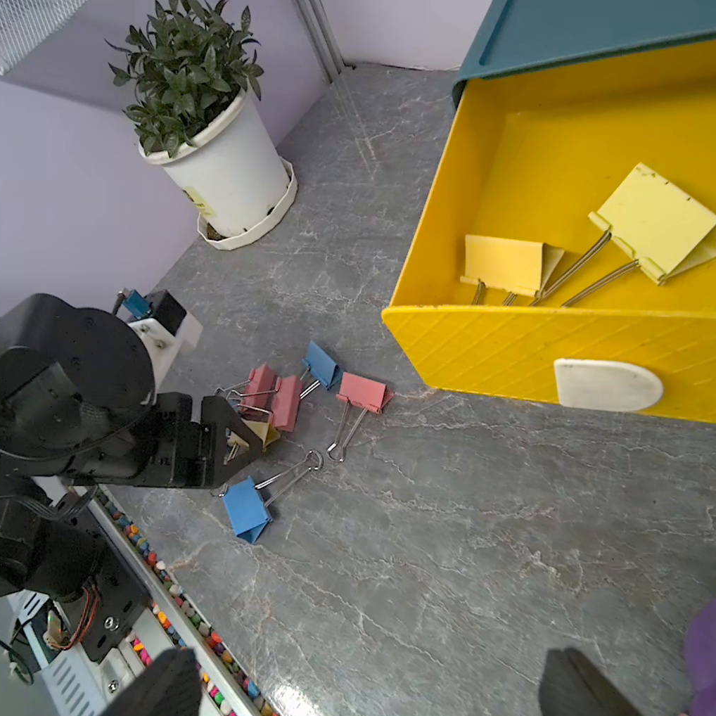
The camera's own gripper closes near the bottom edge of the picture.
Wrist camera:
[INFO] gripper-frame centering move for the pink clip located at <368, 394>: 1 mm to the right / 95 mm down
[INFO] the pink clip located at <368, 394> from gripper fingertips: 350 mm
